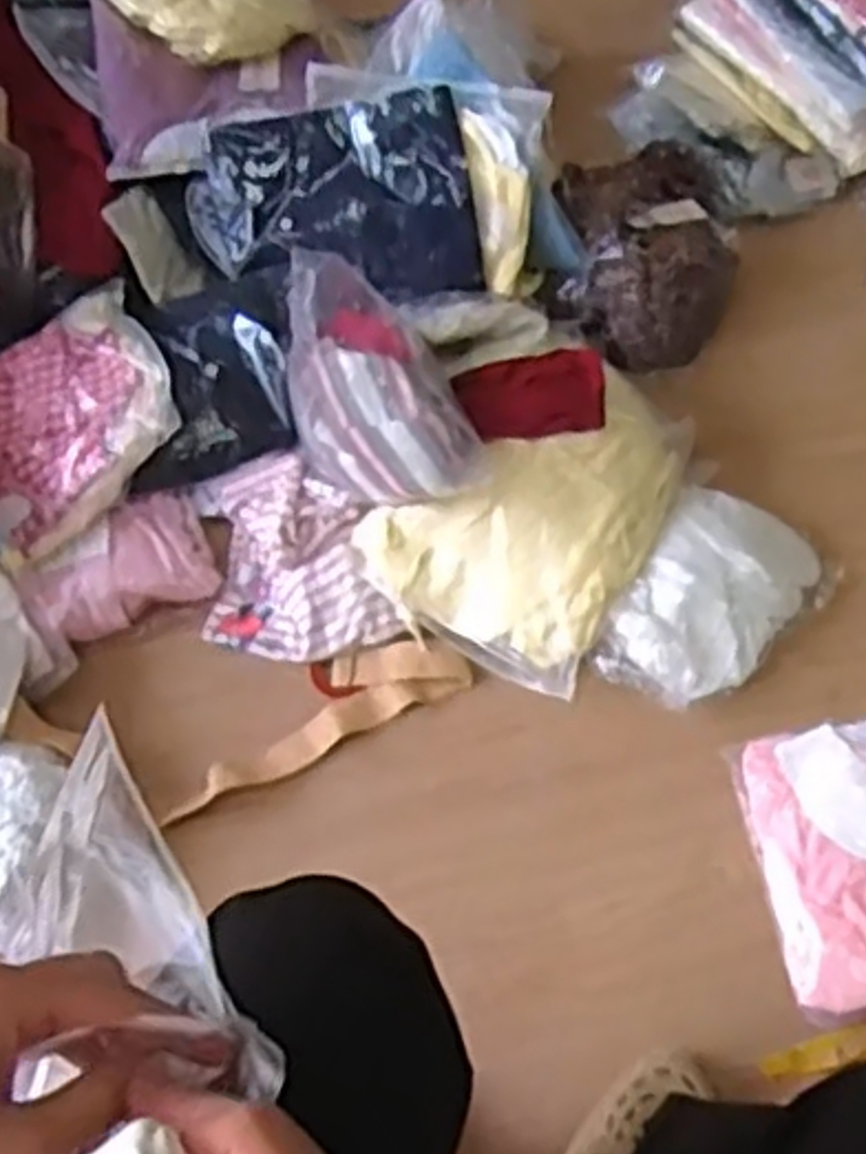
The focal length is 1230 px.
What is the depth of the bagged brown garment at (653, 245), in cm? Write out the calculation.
Opposite edges: (649, 145), (647, 373)
Real size ≈ 25.5 cm
Size in the image = √((649 - 647)² + (373 - 145)²) = 228 px
Depth = focal length × real size / size in the image = 1230 × 25.5 / 228 = 137.6 cm
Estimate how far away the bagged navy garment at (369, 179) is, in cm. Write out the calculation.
Opposite edges: (193, 179), (546, 198)
Real size ≈ 36.9 cm
Size in the image = √((546 - 193)² + (198 - 179)²) = 354 px
Depth = focal length × real size / size in the image = 1230 × 36.9 / 354 = 128.2 cm
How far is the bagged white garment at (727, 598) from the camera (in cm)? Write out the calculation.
Opposite edges: (774, 515), (657, 701)
Real size ≈ 21.0 cm
Size in the image = √((774 - 657)² + (701 - 515)²) = 220 px
Depth = focal length × real size / size in the image = 1230 × 21.0 / 220 = 117.4 cm
